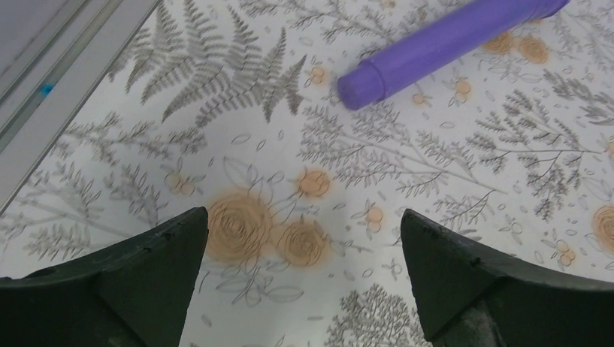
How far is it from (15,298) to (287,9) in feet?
0.803

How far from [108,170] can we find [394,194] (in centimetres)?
18.1

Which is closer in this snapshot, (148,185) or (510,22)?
(148,185)

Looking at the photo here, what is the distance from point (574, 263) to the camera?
0.744 ft

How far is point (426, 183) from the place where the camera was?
0.737 ft

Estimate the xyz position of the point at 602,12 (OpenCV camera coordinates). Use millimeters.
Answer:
(282, -154, 308)

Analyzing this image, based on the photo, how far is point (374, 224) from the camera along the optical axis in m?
0.210

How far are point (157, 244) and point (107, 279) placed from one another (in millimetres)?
25

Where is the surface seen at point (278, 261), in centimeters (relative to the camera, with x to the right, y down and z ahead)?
(-1.7, 5.3, 19.3)

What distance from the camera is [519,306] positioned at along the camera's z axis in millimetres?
66

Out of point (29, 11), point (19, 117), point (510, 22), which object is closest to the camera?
point (19, 117)

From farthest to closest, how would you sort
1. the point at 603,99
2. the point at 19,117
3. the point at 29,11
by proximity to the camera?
the point at 603,99, the point at 29,11, the point at 19,117

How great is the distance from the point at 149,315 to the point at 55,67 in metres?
0.192

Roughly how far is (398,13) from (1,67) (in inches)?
11.08

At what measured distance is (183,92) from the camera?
213mm

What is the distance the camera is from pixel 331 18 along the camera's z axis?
0.250 metres

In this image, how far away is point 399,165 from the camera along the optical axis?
0.225m

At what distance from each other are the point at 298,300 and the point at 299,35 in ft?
0.606

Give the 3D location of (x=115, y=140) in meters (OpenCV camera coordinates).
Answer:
(-0.118, -0.020, 0.197)

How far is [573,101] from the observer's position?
0.269 meters

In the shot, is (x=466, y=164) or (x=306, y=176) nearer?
(x=306, y=176)

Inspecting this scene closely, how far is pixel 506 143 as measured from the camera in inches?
9.67

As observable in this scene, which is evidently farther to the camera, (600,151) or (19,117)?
(600,151)
